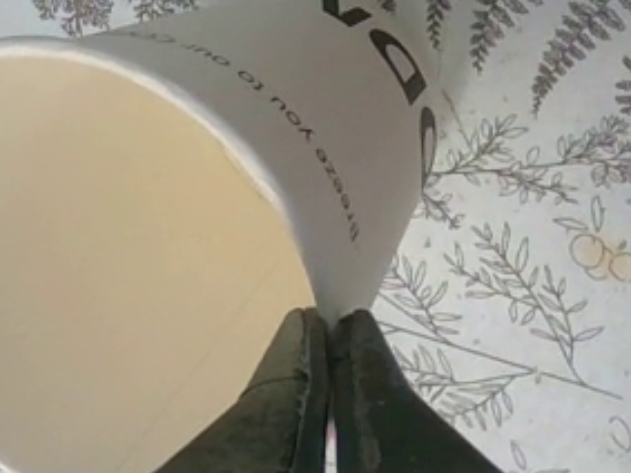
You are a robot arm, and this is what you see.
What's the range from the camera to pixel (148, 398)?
192 millimetres
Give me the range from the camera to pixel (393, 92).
203 millimetres
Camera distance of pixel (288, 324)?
132 millimetres
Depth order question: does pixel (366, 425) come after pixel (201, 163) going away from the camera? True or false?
false
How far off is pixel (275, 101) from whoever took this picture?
148 millimetres
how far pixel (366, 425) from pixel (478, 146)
168 millimetres
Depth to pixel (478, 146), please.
254 millimetres
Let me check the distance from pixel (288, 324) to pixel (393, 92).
86 millimetres
